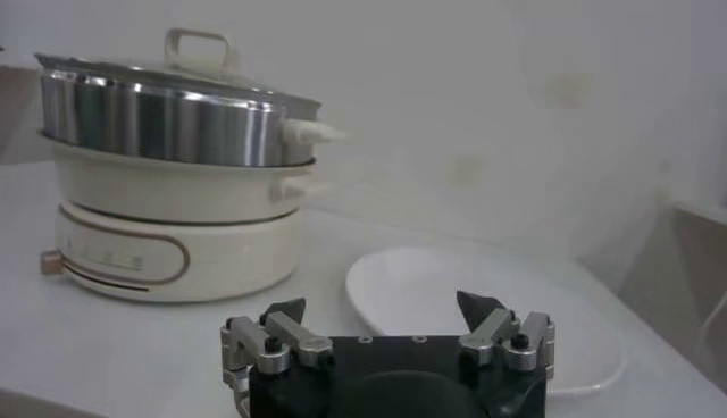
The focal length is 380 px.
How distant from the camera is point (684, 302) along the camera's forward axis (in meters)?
0.743

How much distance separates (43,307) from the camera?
1.171ft

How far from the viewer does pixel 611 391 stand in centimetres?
35.9

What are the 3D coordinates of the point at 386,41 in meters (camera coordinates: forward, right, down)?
(0.754, 0.041, -0.353)

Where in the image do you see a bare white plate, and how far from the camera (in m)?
(425, 291), 0.503 m

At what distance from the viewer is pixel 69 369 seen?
0.288 meters

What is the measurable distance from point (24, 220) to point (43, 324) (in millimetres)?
306

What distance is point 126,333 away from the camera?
338 mm

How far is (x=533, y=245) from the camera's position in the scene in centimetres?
76.9

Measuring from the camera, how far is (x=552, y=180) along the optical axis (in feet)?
2.433

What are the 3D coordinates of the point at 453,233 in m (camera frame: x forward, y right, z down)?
(0.788, 0.184, 0.037)

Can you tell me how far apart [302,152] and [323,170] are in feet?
1.211

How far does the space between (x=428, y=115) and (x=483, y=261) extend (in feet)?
1.062

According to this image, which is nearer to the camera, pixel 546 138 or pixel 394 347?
pixel 394 347

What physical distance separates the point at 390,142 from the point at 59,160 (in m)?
0.552

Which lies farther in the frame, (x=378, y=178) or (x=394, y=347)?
(x=378, y=178)

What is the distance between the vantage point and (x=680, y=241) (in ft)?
2.382

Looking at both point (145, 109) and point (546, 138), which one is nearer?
point (145, 109)
